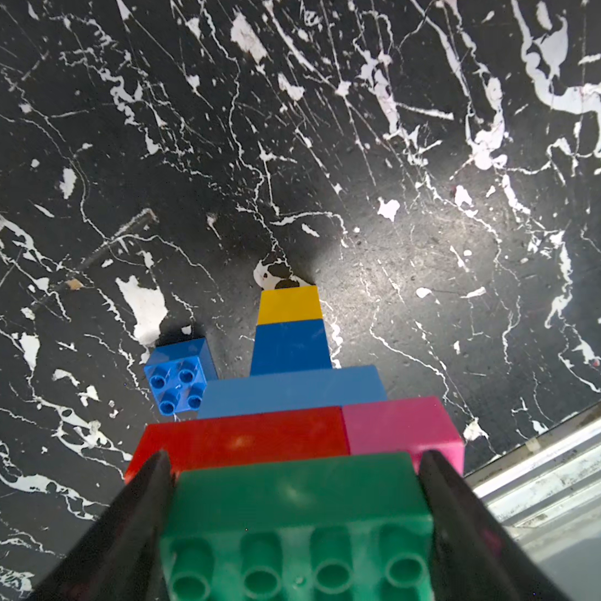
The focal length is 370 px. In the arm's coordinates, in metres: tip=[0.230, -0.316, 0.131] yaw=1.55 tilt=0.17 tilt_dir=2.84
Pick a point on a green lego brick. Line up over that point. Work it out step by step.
Green lego brick: at (314, 528)
Spot straight below the gripper: (297, 472)
Offset right in the image: about 0.003 m
Offset up in the image: about 0.004 m
Image right, in the arm's axes = (cos(yaw), sin(yaw)) = (cos(1.55), sin(1.55)) = (0.021, 1.000)
Image up, in the arm's axes = (-sin(yaw), cos(yaw)) = (-1.000, 0.021)
Move = offset right * image right + offset up * image up = 0.003 * (0.021, 1.000) + 0.004 * (-1.000, 0.021) = (-0.004, 0.003) m
Goal = tip + move = (0.230, -0.316) + (-0.004, 0.003) = (0.226, -0.313) m
Length of the move = sqrt((-0.004)^2 + 0.003^2) = 0.005 m
Lined up before moving (within 0.02 m)? 0.005 < 0.02, so yes
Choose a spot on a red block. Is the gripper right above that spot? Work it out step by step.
Red block: at (306, 432)
Spot straight below the gripper: (297, 472)
Offset right in the image: about 0.004 m
Offset up in the image: about 0.002 m
Image right, in the arm's axes = (cos(yaw), sin(yaw)) = (cos(1.55), sin(1.55)) = (0.021, 1.000)
Image up, in the arm's axes = (-sin(yaw), cos(yaw)) = (-1.000, 0.021)
Move = offset right * image right + offset up * image up = 0.004 * (0.021, 1.000) + 0.002 * (-1.000, 0.021) = (-0.002, 0.004) m
Goal = tip + move = (0.230, -0.316) + (-0.002, 0.004) = (0.228, -0.312) m
Length of the move = sqrt((-0.002)^2 + 0.004^2) = 0.004 m
Lined up (within 0.02 m)? 0.004 < 0.02, so yes
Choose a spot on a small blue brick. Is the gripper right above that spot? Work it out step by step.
Small blue brick: at (306, 389)
Spot straight below the gripper: (297, 472)
Offset right in the image: about 0.005 m
Offset up in the image: about 0.002 m
Image right, in the arm's axes = (cos(yaw), sin(yaw)) = (cos(1.55), sin(1.55)) = (0.021, 1.000)
Image up, in the arm's axes = (-sin(yaw), cos(yaw)) = (-1.000, 0.021)
Move = offset right * image right + offset up * image up = 0.005 * (0.021, 1.000) + 0.002 * (-1.000, 0.021) = (-0.002, 0.005) m
Goal = tip + move = (0.230, -0.316) + (-0.002, 0.005) = (0.228, -0.311) m
Length of the move = sqrt((-0.002)^2 + 0.005^2) = 0.005 m
Lined up (within 0.02 m)? 0.005 < 0.02, so yes
